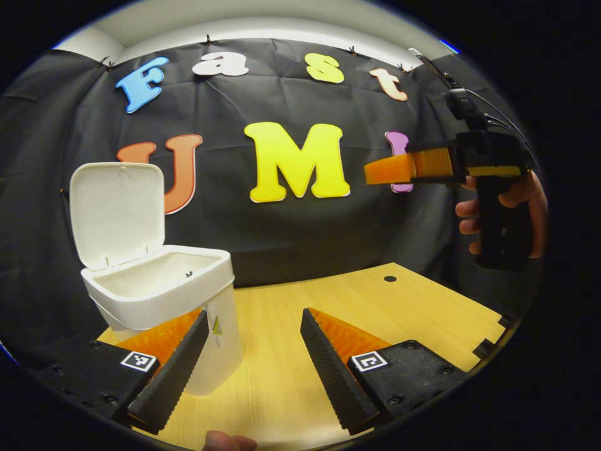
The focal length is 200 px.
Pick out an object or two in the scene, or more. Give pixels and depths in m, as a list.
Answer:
- white garbage bin (173, 301): 0.165 m

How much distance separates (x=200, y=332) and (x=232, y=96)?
771 mm

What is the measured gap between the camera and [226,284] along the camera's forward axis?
0.269 metres

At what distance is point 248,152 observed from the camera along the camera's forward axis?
573 millimetres

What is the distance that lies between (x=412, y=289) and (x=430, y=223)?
1.479 ft

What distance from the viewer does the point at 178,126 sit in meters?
0.500

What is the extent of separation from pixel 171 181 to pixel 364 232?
27.69 inches

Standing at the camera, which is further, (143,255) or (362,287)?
(362,287)

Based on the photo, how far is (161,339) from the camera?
0.076 meters

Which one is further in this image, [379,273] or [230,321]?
[379,273]

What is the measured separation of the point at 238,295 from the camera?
2.039 feet

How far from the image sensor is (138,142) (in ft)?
1.486

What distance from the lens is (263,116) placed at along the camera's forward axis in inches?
22.86

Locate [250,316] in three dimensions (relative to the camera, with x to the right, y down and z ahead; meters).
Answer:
(-0.135, 0.297, 0.509)

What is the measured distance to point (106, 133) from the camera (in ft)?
1.274

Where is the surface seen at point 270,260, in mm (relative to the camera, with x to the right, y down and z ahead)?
(-98, 135, 656)

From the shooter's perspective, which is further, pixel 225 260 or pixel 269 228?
pixel 269 228

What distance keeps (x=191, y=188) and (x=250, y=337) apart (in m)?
0.514
